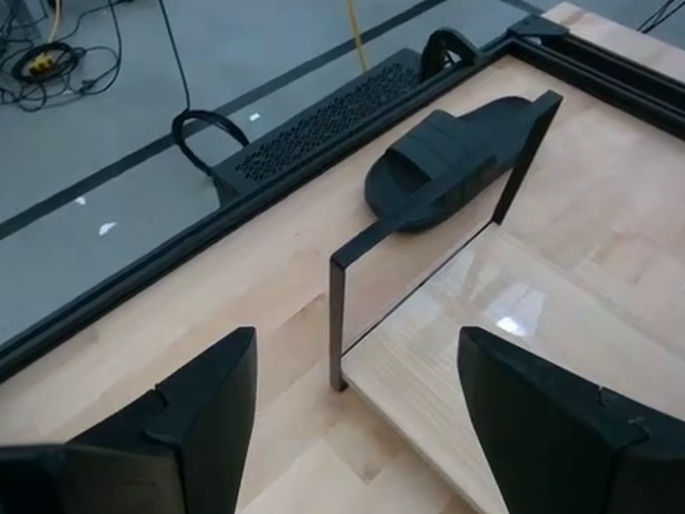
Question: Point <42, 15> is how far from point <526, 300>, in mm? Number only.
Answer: 2715

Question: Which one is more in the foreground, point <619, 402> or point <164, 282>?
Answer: point <619, 402>

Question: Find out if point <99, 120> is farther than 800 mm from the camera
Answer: yes

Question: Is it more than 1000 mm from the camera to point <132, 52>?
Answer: yes

